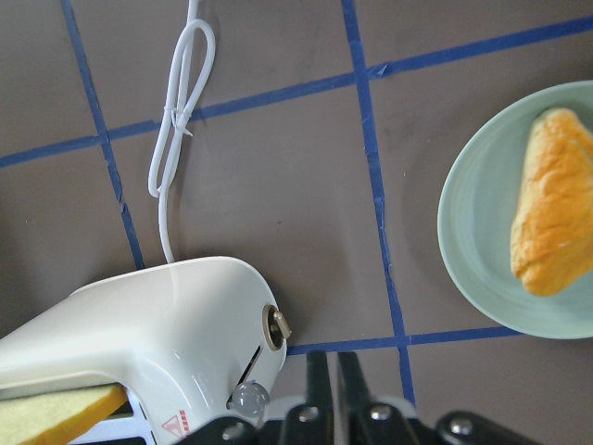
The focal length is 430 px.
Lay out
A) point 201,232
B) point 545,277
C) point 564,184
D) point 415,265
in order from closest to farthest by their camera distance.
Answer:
point 564,184 < point 545,277 < point 415,265 < point 201,232

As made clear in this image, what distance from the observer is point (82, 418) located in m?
0.25

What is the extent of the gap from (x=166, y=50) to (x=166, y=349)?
0.26 m

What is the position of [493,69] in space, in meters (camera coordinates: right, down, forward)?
(0.149, -0.116, 0.332)

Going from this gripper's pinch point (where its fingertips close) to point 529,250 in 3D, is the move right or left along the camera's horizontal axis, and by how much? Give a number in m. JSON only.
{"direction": "right", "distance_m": 0.161}

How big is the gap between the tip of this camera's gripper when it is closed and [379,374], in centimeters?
27.8

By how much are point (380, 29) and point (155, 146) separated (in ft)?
0.73

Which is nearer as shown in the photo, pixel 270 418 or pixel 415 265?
pixel 415 265

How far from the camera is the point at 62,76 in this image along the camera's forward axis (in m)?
0.40

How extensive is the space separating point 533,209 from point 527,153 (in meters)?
0.04

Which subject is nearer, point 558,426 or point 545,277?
point 545,277

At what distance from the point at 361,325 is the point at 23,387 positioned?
27.3cm

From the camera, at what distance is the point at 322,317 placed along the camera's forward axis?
0.41 m

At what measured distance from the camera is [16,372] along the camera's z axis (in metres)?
0.29

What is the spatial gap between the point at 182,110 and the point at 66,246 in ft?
0.65

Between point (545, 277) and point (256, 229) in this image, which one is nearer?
point (545, 277)

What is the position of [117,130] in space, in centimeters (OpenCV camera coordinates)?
(-17.3, -8.4, 40.2)

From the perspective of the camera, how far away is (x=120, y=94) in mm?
392

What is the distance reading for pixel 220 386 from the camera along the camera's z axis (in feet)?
0.92

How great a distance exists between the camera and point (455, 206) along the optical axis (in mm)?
349

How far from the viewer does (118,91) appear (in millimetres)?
392

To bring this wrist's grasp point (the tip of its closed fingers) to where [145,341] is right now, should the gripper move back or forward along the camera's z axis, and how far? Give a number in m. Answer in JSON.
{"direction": "forward", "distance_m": 0.110}

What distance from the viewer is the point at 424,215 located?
1.213ft

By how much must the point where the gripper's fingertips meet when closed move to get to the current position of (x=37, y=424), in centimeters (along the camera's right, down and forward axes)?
(-15.9, 5.5, 7.9)

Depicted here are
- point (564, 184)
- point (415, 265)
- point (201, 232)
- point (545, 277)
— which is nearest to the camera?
point (564, 184)

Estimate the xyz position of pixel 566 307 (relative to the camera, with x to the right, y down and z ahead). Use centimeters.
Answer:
(21.9, 7.3, 35.4)

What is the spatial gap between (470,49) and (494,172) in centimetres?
9.8
